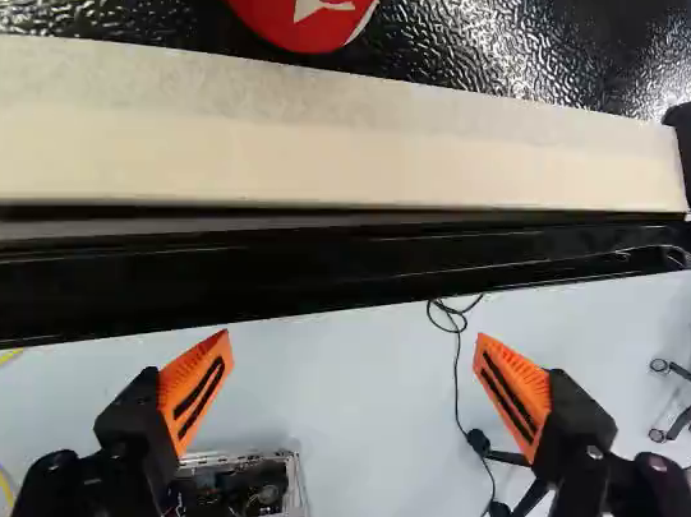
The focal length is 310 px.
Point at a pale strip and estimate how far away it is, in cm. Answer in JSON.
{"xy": [42, 120], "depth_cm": 10.1}
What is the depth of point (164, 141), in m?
0.108
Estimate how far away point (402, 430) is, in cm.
110.5
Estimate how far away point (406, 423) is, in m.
1.107
